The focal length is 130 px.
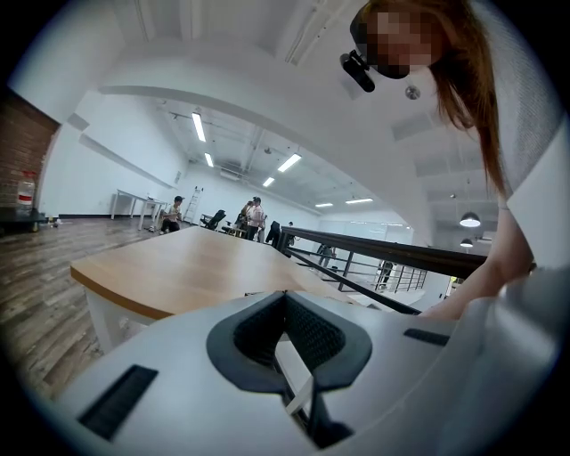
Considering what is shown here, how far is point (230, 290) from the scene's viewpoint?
320 mm

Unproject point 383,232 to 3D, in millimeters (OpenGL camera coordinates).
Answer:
(3743, -228, -4433)

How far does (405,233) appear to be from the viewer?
3928 millimetres

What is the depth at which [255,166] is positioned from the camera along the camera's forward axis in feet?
17.904

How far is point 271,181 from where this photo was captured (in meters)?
5.220

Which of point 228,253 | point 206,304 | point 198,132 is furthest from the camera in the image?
point 198,132

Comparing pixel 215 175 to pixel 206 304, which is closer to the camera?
pixel 206 304

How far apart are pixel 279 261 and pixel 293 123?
1667mm

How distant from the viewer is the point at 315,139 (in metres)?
1.611

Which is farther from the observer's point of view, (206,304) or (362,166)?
(362,166)

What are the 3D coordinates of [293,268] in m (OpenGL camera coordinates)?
(0.052, -0.247, -0.758)

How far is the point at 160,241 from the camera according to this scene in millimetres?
449

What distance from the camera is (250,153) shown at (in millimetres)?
4448

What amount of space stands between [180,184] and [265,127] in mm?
5331

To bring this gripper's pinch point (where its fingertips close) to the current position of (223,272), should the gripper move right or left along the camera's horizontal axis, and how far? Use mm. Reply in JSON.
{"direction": "left", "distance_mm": 216}

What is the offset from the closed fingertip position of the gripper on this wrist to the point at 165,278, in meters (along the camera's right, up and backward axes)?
(-0.294, -0.072, -0.139)

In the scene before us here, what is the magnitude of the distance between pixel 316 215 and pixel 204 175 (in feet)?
17.328

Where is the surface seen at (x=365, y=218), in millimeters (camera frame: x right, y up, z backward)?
(3261, 297, -4938)

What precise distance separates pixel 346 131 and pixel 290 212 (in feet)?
14.395

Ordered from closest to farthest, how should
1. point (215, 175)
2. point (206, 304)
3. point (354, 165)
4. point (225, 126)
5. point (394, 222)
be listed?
point (206, 304) → point (354, 165) → point (225, 126) → point (394, 222) → point (215, 175)

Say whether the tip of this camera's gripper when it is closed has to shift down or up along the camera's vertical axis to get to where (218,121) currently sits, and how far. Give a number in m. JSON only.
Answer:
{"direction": "up", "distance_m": 2.912}

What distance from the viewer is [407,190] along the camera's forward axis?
2758 mm

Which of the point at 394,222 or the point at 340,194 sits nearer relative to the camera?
the point at 394,222

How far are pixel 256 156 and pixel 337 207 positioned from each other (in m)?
3.947

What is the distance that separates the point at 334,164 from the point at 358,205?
13.235 ft

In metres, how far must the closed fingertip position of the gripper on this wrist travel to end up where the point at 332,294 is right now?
0.467

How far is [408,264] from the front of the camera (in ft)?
1.272
